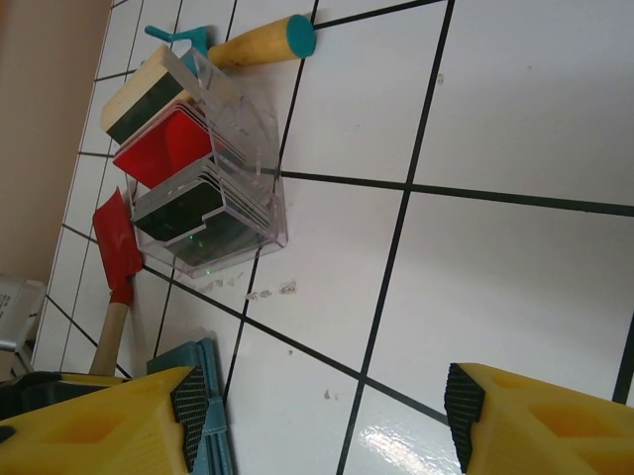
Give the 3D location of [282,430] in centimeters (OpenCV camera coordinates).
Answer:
(-2.0, 11.1, 22.9)

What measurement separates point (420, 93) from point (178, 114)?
0.450 feet

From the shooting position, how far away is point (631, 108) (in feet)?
0.468

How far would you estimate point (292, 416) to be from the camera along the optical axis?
0.226 m

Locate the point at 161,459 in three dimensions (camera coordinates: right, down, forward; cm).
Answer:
(-2.8, 4.0, 7.1)

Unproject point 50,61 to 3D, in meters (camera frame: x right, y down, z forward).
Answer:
(-0.371, -0.250, 0.538)

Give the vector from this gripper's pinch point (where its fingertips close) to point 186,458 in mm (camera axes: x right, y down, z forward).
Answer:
(-30, 12, -10)

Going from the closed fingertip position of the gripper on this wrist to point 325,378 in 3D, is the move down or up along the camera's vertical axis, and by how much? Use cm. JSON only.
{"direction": "down", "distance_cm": 4.1}

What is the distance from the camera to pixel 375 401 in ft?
0.632

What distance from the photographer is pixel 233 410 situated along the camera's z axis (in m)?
0.259

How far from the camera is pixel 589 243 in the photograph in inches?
5.71

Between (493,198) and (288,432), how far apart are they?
0.556ft

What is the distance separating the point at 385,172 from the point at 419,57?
0.204ft

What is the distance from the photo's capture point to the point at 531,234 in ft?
0.519

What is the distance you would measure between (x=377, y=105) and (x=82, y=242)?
0.416 m

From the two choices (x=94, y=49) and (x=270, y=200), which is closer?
(x=270, y=200)

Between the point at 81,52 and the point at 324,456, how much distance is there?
0.627 m

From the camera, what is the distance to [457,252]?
0.177 m

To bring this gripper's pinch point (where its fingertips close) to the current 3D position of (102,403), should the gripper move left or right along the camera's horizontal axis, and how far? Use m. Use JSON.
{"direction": "left", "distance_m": 0.042}

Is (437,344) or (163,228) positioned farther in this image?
(163,228)

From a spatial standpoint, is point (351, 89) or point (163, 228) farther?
point (163, 228)

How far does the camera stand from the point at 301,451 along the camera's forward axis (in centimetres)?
21.8

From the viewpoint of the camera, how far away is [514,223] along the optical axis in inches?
6.42

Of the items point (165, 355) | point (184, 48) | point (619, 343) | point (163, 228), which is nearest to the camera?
point (619, 343)

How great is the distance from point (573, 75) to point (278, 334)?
0.197 m

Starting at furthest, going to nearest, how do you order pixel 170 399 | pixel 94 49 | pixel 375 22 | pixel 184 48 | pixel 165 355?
pixel 94 49 > pixel 184 48 > pixel 165 355 > pixel 375 22 > pixel 170 399

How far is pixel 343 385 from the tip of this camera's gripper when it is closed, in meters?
0.121
